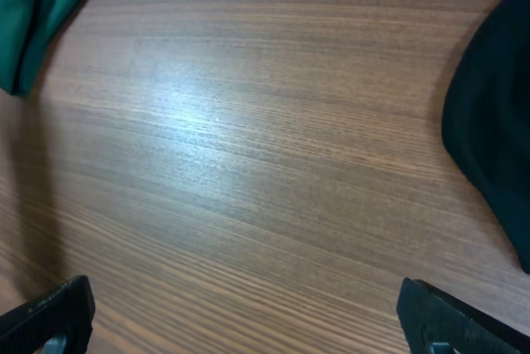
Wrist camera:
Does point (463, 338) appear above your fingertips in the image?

No.

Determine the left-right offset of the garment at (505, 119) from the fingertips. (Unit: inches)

Looks like 7.0 inches to the right.

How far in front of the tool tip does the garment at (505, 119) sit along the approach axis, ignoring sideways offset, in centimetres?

14.8 centimetres from the fingertips.

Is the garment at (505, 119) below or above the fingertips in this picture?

The garment at (505, 119) appears above the fingertips in the picture.

